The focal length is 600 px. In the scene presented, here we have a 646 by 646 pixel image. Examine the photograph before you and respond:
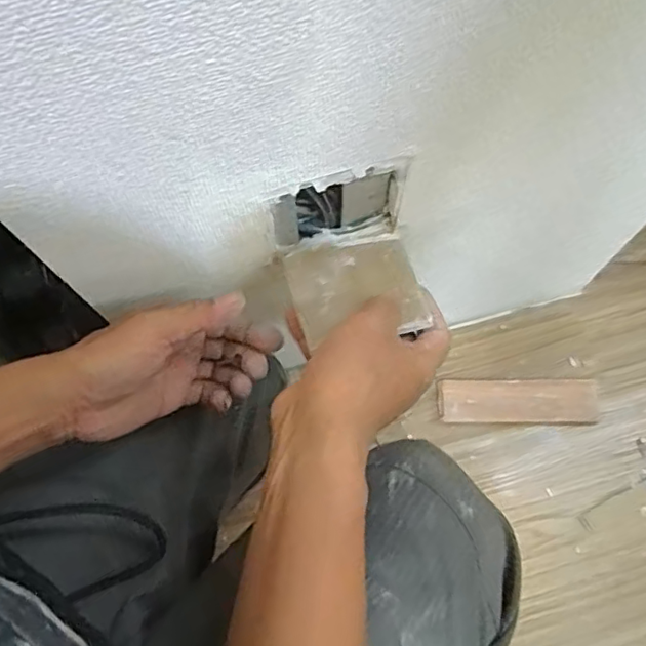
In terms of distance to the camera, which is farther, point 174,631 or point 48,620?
point 174,631

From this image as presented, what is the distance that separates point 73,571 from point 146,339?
0.553ft

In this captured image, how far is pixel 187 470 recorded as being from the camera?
1.533 feet

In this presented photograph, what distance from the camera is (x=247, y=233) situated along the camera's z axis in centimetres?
41.1

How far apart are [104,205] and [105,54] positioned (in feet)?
0.35

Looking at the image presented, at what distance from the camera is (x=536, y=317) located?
0.80m

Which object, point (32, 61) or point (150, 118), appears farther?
point (150, 118)

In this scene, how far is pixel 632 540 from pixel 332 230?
52.7cm

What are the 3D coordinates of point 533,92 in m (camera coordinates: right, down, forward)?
(0.126, -0.138, 0.364)

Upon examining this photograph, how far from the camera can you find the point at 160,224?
1.217ft

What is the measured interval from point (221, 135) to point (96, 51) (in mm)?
82

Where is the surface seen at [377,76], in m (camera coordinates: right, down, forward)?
(0.028, -0.126, 0.307)

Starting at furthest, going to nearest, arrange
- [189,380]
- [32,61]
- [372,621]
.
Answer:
[189,380] > [372,621] > [32,61]

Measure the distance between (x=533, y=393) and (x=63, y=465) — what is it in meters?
0.54

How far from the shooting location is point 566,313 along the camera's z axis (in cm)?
79.8

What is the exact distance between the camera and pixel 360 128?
34.3 centimetres

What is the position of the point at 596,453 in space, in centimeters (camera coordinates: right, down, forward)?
(32.8, 15.7, 73.5)

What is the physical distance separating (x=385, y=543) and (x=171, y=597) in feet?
0.55

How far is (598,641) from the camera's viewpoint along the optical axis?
2.196 ft

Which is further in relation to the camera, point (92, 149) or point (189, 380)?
point (189, 380)

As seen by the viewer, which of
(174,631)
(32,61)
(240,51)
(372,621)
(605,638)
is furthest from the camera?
(605,638)

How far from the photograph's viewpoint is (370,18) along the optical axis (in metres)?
0.27

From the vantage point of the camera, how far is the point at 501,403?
0.74 metres
